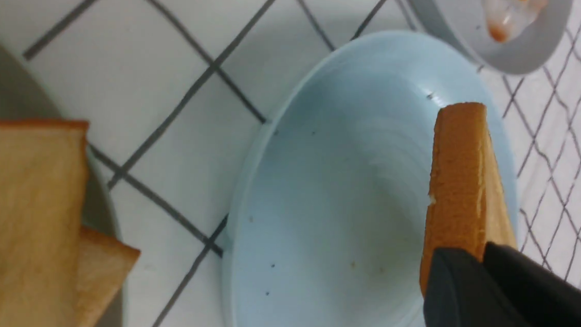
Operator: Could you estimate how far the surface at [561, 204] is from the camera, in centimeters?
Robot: 35 centimeters
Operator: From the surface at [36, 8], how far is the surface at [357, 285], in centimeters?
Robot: 16 centimeters
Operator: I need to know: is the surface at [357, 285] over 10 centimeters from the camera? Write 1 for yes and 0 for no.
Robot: 1
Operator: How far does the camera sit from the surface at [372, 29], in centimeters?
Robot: 21 centimeters
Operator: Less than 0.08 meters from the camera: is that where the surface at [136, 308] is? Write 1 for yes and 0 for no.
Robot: 0
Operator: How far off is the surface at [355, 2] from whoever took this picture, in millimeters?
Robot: 206 millimeters
